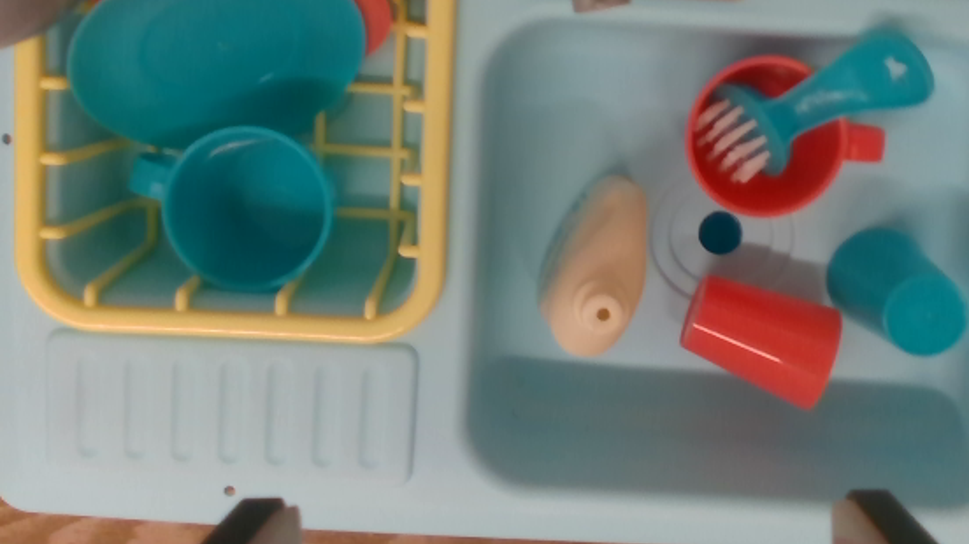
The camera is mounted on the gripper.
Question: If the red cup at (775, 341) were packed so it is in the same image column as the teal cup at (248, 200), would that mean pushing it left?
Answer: Yes.

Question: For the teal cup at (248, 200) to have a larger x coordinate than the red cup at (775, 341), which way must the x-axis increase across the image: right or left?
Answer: Left.

